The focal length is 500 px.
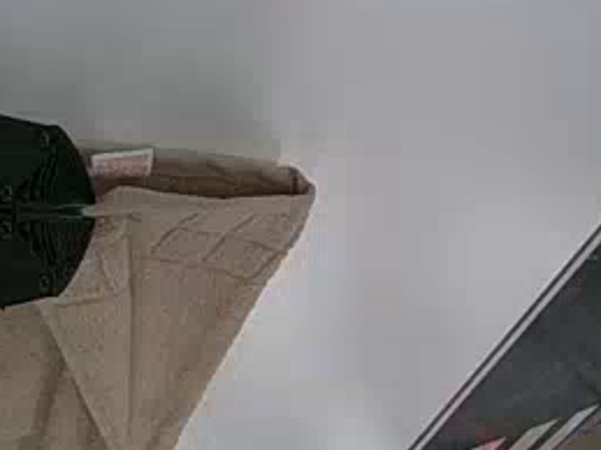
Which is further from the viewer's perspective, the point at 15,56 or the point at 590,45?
the point at 590,45

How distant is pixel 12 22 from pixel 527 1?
26.4cm

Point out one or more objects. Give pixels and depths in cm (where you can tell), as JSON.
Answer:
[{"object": "brown towel", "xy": [177, 272]}, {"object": "white label", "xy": [121, 163], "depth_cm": 22.1}]

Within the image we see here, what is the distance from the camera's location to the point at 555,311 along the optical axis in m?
3.239

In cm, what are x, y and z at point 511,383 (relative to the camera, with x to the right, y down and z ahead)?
(149.6, 113.4, 372.1)

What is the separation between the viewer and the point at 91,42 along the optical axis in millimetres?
187

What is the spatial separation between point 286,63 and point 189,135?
0.057 m

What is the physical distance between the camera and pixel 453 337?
1.761 feet

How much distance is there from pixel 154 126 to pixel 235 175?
0.049 meters

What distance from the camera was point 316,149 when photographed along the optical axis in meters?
0.280

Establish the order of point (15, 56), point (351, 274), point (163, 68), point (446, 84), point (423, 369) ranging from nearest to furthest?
point (15, 56)
point (163, 68)
point (446, 84)
point (351, 274)
point (423, 369)

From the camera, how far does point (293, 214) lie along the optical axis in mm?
263

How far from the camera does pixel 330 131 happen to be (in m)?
0.276

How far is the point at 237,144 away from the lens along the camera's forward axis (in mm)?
251

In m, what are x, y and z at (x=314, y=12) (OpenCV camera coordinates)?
(0.006, -0.097, 0.227)

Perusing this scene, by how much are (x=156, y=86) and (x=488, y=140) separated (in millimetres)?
236

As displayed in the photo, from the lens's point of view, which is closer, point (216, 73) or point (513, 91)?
point (216, 73)

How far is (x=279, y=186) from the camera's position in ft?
0.875
